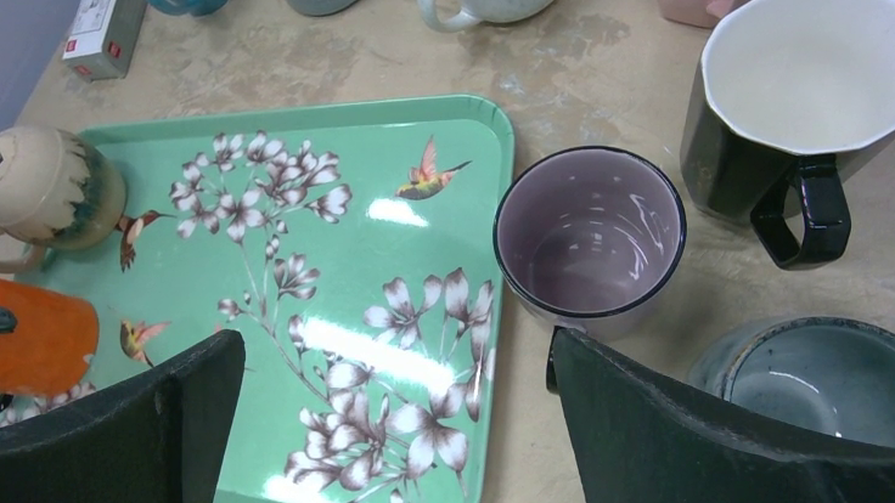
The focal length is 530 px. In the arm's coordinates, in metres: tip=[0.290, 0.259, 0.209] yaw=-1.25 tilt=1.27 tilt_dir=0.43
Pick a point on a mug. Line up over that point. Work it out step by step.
Mug: at (48, 186)
Spot straight below the gripper: (510, 414)
Offset right in the image: about -0.333 m
Offset up in the image: about 0.179 m
Image right, in the arm's axes = (cos(yaw), sin(yaw)) = (cos(-1.25), sin(-1.25)) = (0.315, -0.949)
Image up, in the arm's axes = (-sin(yaw), cos(yaw)) = (0.949, 0.315)
Move = offset right * image right + offset up * image up = -0.333 * (0.315, -0.949) + 0.179 * (0.949, 0.315) = (0.065, 0.372) m
Goal = tip + move = (0.290, 0.259) + (0.065, 0.372) = (0.355, 0.631) m
Distance to move = sqrt(0.065^2 + 0.372^2) = 0.378 m
Lined up to begin with (within 0.02 m)? 0.378 >= 0.02, so no
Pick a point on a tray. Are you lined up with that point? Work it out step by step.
Tray: at (320, 255)
Spot straight below the gripper: (510, 414)
Offset right in the image: about -0.130 m
Offset up in the image: about 0.120 m
Image right, in the arm's axes = (cos(yaw), sin(yaw)) = (cos(-1.25), sin(-1.25)) = (0.315, -0.949)
Image up, in the arm's axes = (-sin(yaw), cos(yaw)) = (0.949, 0.315)
Move = offset right * image right + offset up * image up = -0.130 * (0.315, -0.949) + 0.120 * (0.949, 0.315) = (0.073, 0.161) m
Goal = tip + move = (0.290, 0.259) + (0.073, 0.161) = (0.363, 0.420) m
Distance to move = sqrt(0.073^2 + 0.161^2) = 0.177 m
Lined up (within 0.02 m)? 0.177 >= 0.02, so no
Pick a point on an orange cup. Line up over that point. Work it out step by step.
Orange cup: at (27, 361)
Spot straight below the gripper: (510, 414)
Offset right in the image: about -0.355 m
Offset up in the image: about 0.048 m
Image right, in the arm's axes = (cos(yaw), sin(yaw)) = (cos(-1.25), sin(-1.25)) = (0.315, -0.949)
Image up, in the arm's axes = (-sin(yaw), cos(yaw)) = (0.949, 0.315)
Move = offset right * image right + offset up * image up = -0.355 * (0.315, -0.949) + 0.048 * (0.949, 0.315) = (-0.066, 0.352) m
Goal = tip + move = (0.290, 0.259) + (-0.066, 0.352) = (0.224, 0.611) m
Distance to move = sqrt((-0.066)^2 + 0.352^2) = 0.358 m
Lined up to begin with (within 0.02 m)? 0.358 >= 0.02, so no
